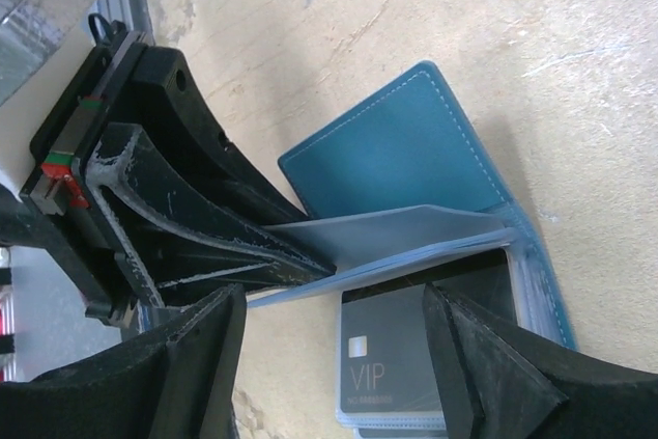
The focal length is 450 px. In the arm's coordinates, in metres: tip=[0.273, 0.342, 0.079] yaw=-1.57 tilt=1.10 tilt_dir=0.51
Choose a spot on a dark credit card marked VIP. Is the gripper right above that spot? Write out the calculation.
Dark credit card marked VIP: pixel (384, 357)
Spot straight below the gripper: (442, 295)
Error right in the image ≈ -0.017 m
Error up in the image ≈ -0.025 m
Image right, in the arm's axes = (cos(yaw), sin(yaw)) = (cos(-1.57), sin(-1.57)) = (0.001, -1.000)
Image up, in the arm's axes = (-sin(yaw), cos(yaw)) = (1.000, 0.001)
Move = error right * image right + error up * image up = -0.017 * (0.001, -1.000) + (-0.025) * (1.000, 0.001) = (-0.025, 0.017) m
Target = tip + move = (0.273, 0.342) + (-0.025, 0.017) = (0.248, 0.359) m
Length of the move = sqrt((-0.025)^2 + 0.017^2) = 0.030 m
Lined up (within 0.02 m)? 0.030 >= 0.02, so no
